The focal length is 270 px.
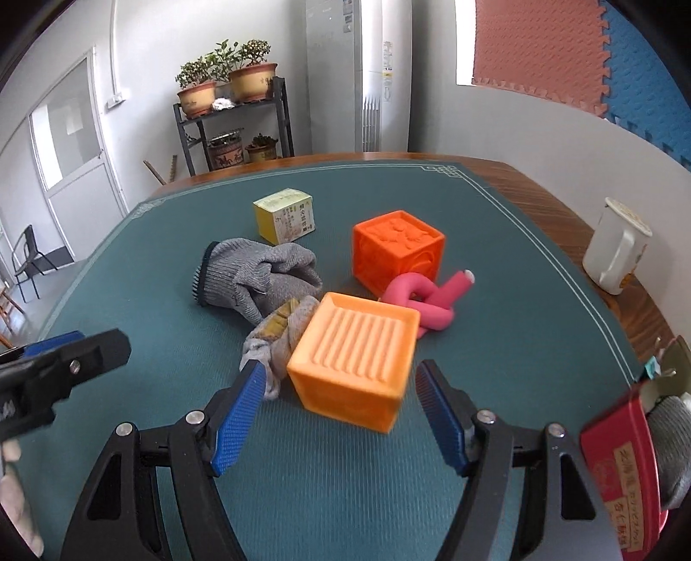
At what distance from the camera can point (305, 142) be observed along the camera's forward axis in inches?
57.05

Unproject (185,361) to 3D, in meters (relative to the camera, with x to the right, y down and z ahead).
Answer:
(-0.122, 0.054, 0.180)

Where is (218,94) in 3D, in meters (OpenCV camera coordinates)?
(-0.671, -1.111, 1.051)

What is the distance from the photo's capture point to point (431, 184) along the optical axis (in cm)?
40.3

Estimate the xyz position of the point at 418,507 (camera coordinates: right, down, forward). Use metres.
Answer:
(0.043, 0.116, 0.105)

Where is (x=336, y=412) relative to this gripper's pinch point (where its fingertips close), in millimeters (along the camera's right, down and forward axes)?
(-3, 30, 10)

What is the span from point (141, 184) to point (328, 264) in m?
2.14

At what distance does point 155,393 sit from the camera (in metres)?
0.16

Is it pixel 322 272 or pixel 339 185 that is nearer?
pixel 322 272

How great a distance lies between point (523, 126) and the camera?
46.4cm

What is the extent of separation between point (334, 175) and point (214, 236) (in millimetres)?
242

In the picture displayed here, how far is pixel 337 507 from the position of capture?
0.358ft

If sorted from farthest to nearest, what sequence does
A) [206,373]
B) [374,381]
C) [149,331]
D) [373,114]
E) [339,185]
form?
[373,114] → [339,185] → [149,331] → [206,373] → [374,381]

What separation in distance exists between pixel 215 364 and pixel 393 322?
0.439 feet

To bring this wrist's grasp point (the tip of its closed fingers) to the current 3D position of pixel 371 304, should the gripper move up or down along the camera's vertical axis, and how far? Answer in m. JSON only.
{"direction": "up", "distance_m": 0.031}

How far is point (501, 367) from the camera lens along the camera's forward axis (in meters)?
0.16

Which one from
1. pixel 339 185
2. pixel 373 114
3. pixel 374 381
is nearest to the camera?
pixel 374 381

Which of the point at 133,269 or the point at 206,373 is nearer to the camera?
the point at 206,373

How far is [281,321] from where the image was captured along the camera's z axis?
16.6 cm

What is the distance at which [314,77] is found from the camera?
101.7 centimetres

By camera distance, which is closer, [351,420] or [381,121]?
[351,420]

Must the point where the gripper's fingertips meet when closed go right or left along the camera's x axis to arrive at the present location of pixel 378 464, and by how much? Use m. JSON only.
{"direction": "right", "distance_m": 0.021}

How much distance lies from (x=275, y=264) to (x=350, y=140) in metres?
1.15

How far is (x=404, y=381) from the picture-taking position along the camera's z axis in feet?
0.36

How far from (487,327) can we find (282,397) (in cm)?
16.5

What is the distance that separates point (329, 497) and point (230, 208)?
394 mm

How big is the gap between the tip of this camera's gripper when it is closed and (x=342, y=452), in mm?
54
